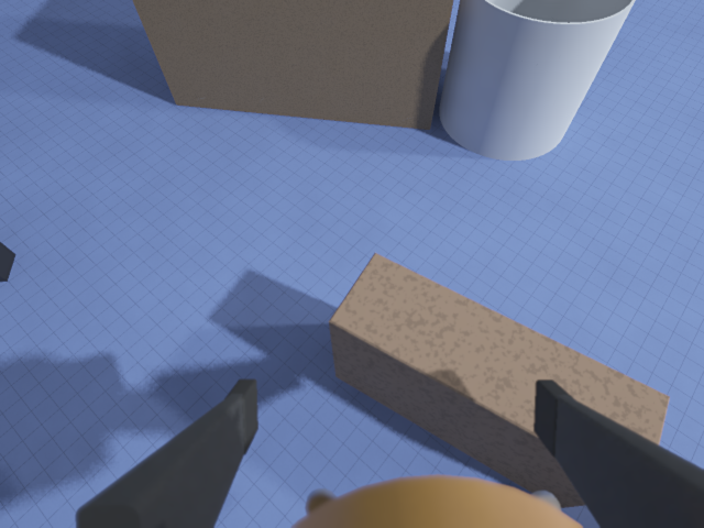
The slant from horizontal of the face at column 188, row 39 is 90°.
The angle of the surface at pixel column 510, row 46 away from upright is 0°.
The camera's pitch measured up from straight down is 31°.
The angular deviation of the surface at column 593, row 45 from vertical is 0°.
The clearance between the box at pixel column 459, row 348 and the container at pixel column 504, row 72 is 172 mm.
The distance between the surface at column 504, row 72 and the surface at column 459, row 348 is 204 mm.
